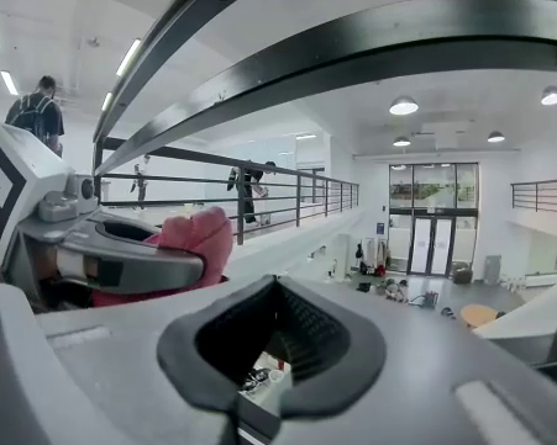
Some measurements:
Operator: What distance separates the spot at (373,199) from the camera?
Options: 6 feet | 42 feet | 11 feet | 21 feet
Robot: 21 feet
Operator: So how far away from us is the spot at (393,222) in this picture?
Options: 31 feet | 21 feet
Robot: 21 feet
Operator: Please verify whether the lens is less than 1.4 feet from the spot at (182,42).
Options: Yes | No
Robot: Yes
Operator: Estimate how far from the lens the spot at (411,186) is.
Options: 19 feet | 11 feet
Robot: 19 feet
